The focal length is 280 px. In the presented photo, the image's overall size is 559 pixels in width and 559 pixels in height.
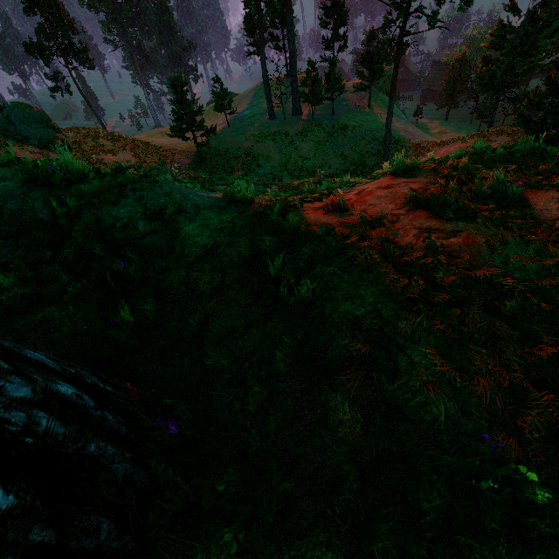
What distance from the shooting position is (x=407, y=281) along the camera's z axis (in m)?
2.67

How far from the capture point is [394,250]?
321 centimetres

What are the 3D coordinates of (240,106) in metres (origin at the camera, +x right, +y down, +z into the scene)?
(-7.27, -32.27, 52.28)

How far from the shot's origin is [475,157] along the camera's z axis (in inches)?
290

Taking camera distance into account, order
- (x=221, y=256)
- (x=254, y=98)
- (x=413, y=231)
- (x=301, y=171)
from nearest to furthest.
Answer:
1. (x=221, y=256)
2. (x=413, y=231)
3. (x=301, y=171)
4. (x=254, y=98)

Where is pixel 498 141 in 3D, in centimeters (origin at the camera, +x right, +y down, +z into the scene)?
(1766, -1118, 2256)

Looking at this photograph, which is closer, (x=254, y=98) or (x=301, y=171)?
(x=301, y=171)

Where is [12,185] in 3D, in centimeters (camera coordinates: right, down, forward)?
(-409, -144, 429)

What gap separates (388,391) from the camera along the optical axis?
1958mm

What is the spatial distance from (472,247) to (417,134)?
41.1m

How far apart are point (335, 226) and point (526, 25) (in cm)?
4892

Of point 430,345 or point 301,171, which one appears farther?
point 301,171

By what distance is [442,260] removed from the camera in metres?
2.88

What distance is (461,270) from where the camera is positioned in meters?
2.79

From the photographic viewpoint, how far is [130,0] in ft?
220

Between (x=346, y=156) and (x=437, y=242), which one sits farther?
(x=346, y=156)

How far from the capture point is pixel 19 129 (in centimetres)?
2125

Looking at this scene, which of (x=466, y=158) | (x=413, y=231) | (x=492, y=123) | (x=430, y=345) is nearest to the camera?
(x=430, y=345)

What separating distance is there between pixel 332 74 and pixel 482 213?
124 ft

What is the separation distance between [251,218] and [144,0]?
345ft

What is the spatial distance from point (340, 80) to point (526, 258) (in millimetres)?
39779

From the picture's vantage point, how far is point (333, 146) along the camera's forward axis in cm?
3170

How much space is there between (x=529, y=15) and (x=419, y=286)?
5071cm
